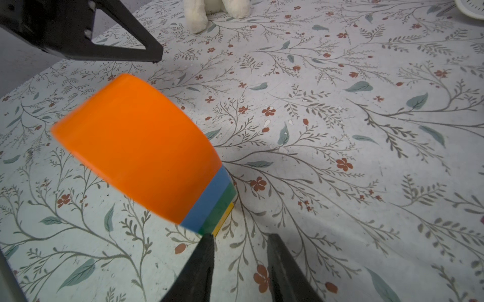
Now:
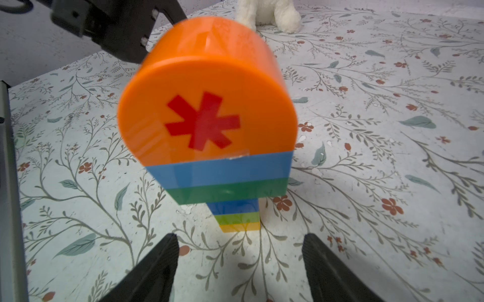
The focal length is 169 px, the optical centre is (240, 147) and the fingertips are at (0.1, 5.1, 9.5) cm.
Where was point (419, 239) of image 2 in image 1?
[365, 184]
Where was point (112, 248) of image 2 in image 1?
[114, 265]
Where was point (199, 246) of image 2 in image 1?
[193, 241]
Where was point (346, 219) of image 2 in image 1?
[311, 184]
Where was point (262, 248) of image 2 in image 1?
[247, 226]
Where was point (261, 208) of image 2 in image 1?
[241, 193]
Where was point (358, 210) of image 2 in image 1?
[319, 174]
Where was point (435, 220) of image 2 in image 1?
[376, 166]
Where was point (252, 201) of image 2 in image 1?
[232, 189]
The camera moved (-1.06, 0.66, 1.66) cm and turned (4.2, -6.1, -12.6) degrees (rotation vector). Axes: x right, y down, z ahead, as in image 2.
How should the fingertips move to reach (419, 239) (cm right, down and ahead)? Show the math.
Match in image 1: (365, 184)
Lens distortion: small
Without the rotation = (365, 184) rotated by (-4.2, 6.1, 12.6) degrees = (385, 233)
Disparity in x = 385 − 419 = -34 px
Pixels from centre = 385 − 240 = 145 px
Depth = (focal length × move right − pixels from centre × move ahead) / disparity = (169 × (-1.06) − 145 × 1.66) / (-34) = (-179.14 − 240.7) / (-34) = -419.84 / (-34) = 12.3 cm
Right of the camera ≈ 13.1 cm
Down from the camera ≈ 6.2 cm
From the fingertips = (right, down, depth) − fingertips = (13.1, 6.2, 12.3) − (0.1, 5.1, 9.5) = (13.0, 1.1, 2.8) cm
Would the fingertips close on that exact spot? no
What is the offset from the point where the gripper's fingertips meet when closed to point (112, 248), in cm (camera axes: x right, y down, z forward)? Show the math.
Match in image 1: (114, 265)
Lens distortion: small
Without the rotation = (114, 265) rotated by (-4.2, 6.1, 12.6) degrees = (112, 246)
Disparity in y = 246 − 248 = -2 px, too small to triangulate
Depth by eye ≈ 14.6 cm
Right of the camera ≈ -11.0 cm
Down from the camera ≈ 8.1 cm
From the fingertips = (right, down, depth) − fingertips = (-11.0, 8.1, 14.6) − (0.1, 5.1, 9.5) = (-11.1, 3.0, 5.1) cm
Would the fingertips close on that exact spot? no
